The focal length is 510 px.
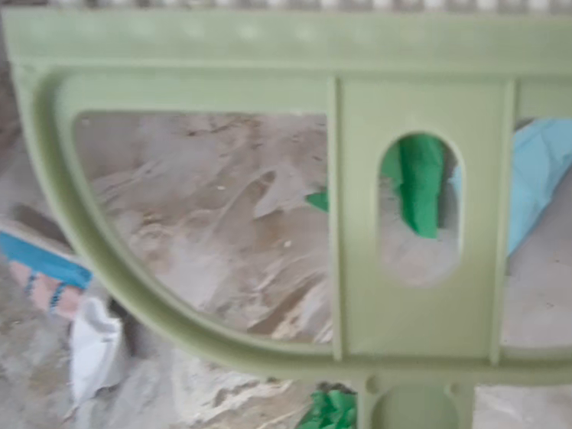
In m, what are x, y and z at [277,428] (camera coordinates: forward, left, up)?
(0.241, 0.002, -0.093)

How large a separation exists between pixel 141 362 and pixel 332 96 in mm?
225

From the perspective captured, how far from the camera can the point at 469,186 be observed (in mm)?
71

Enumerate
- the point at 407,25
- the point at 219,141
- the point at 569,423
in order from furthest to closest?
the point at 219,141
the point at 569,423
the point at 407,25

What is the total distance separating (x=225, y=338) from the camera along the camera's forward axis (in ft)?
0.280

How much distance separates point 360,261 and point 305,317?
165mm

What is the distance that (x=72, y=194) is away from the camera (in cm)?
8.6

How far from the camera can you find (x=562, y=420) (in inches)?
7.54

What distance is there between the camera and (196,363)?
0.258 meters

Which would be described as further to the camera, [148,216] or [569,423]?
[148,216]

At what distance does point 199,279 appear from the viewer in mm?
259

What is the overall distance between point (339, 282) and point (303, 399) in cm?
17.3

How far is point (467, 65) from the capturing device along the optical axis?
0.065 metres

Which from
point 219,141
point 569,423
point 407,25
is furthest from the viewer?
point 219,141

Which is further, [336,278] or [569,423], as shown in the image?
[569,423]

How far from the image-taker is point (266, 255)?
247 mm

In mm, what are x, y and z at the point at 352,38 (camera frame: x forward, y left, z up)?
(69, -9, 21)

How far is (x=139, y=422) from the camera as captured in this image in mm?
268

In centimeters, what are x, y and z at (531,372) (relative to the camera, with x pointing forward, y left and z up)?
(7.3, -3.8, -2.3)

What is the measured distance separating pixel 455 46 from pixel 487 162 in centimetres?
1.5

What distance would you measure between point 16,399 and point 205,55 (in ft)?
0.893
